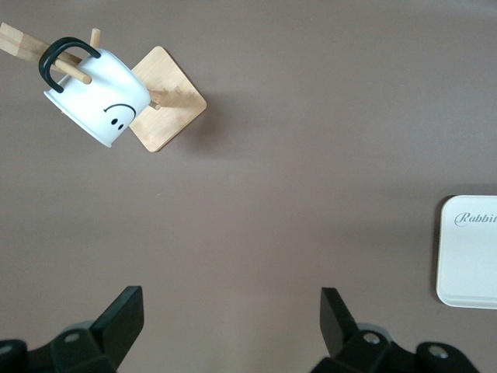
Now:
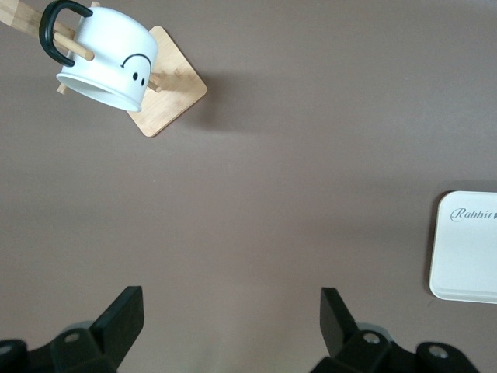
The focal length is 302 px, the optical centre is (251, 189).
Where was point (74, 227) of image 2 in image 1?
[82, 242]
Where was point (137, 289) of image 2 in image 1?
on the gripper
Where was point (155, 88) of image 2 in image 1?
[155, 107]
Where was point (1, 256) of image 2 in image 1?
[15, 271]
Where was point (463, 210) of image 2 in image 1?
[468, 214]
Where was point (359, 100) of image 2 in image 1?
[356, 109]
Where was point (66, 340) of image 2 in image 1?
on the gripper
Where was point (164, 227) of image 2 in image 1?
[169, 239]
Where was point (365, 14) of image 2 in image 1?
[358, 25]
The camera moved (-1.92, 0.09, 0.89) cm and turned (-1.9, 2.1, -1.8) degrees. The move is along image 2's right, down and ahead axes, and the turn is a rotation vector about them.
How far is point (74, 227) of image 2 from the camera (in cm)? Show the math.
Same point in image 1: (82, 242)
Lens distortion: small
Corrected for the turn = (82, 242) rotated by (1.9, -2.1, 1.8) degrees = (67, 227)
Disparity in x = 67 - 74 = -7 px, too small to triangulate
Depth by eye ≈ 67.4 cm
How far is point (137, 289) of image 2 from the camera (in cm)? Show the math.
Same point in image 1: it moves with the camera, so can't triangulate
Depth by eye ≈ 14.2 cm
